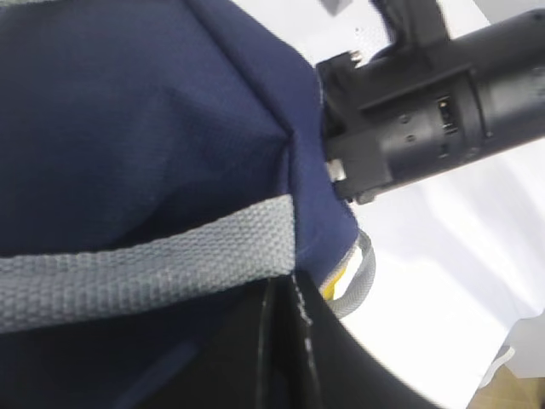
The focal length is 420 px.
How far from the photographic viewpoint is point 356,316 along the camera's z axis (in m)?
0.379

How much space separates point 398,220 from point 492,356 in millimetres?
170

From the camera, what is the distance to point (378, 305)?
1.300 feet

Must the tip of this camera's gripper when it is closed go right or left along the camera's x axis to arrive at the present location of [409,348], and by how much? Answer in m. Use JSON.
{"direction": "right", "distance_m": 0.125}

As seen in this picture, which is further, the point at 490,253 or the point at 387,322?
the point at 490,253

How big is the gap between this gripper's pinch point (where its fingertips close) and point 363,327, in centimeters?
28.5

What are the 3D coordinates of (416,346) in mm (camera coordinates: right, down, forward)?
(136, 147, 399)

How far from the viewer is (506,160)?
61.5 centimetres

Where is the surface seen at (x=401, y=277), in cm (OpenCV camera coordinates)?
(13.0, 8.8, 42.5)

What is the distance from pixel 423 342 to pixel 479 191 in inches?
9.54

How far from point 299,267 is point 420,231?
0.390 metres

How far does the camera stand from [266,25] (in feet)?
1.603

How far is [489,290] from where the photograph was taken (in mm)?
481

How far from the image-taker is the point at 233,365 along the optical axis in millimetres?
72

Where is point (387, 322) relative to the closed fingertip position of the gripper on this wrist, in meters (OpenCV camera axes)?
(0.104, 0.091, 0.273)

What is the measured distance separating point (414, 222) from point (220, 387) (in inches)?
17.07

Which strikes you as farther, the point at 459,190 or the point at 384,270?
the point at 459,190

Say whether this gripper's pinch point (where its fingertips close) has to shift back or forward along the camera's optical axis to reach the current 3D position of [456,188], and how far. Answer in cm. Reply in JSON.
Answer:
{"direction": "forward", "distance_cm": 41.0}

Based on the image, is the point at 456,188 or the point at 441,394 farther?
the point at 456,188

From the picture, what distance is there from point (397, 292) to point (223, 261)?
35.0 centimetres

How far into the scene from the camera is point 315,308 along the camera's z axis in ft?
0.307

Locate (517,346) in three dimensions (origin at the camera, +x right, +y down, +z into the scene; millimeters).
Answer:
(882, 562, 1523)

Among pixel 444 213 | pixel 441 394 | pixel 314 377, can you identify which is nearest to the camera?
pixel 314 377

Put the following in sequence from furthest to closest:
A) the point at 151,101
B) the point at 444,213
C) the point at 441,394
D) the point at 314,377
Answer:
the point at 444,213 → the point at 441,394 → the point at 151,101 → the point at 314,377

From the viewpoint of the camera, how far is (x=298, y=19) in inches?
20.47

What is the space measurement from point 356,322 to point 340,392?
0.331 m

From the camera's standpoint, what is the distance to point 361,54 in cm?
55.2
